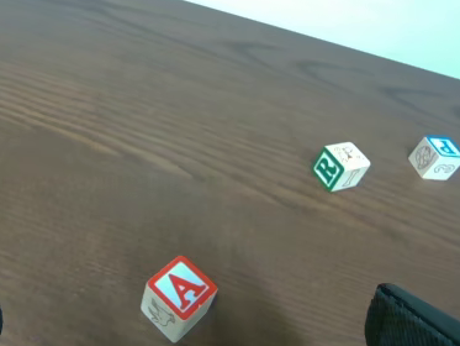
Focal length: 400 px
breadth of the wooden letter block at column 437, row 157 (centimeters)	4
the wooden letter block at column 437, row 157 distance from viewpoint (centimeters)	36
